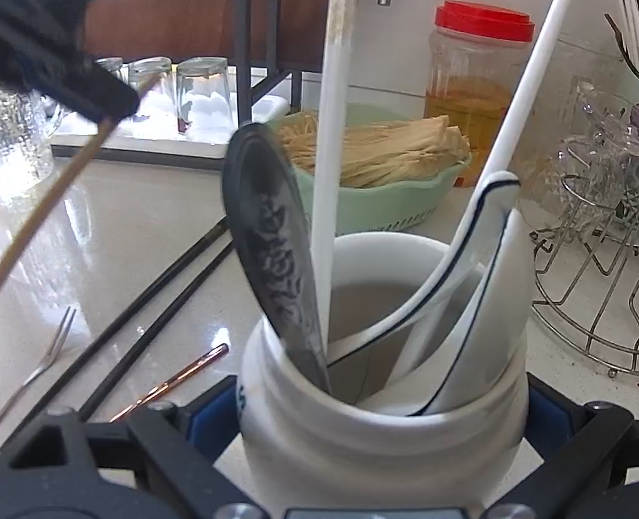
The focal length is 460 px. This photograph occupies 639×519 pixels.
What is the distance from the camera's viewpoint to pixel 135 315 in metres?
0.284

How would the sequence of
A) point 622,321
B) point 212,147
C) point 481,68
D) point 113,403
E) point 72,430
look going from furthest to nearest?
1. point 212,147
2. point 481,68
3. point 622,321
4. point 113,403
5. point 72,430

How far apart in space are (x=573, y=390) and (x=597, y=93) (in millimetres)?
254

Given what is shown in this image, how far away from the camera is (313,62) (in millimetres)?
422

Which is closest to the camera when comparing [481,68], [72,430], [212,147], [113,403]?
[72,430]

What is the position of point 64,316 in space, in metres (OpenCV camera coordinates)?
(-0.176, 0.037, 0.281)

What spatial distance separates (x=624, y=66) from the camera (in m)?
0.324

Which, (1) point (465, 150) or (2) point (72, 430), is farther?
(1) point (465, 150)

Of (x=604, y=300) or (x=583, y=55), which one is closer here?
(x=604, y=300)

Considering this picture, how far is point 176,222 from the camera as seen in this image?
367mm

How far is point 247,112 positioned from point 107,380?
0.812ft

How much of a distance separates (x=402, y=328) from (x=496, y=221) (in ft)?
0.094

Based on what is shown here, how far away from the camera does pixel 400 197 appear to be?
303 millimetres

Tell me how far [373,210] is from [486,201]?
224 mm

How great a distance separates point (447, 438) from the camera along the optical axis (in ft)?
0.272

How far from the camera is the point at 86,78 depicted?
160 millimetres

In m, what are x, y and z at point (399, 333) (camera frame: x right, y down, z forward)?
(0.016, 0.015, 0.093)

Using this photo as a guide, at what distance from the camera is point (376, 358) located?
9.3cm

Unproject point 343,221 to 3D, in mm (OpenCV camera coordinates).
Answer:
(16, -26, 310)

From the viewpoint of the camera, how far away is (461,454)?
3.35 inches

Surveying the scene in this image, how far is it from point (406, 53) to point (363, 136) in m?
0.205

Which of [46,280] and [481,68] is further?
[481,68]

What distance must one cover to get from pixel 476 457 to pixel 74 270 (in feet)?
1.055
